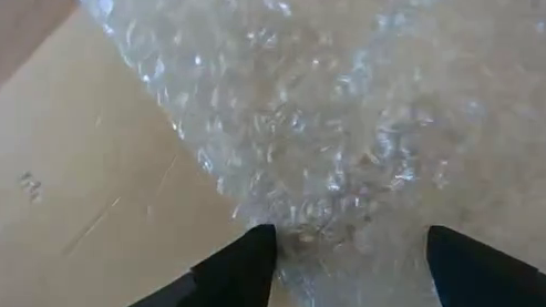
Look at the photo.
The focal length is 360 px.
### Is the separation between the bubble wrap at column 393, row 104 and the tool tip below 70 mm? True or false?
true

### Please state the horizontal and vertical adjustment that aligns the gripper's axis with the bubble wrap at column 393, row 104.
13 mm to the right / 39 mm up

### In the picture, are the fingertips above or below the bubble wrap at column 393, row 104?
below

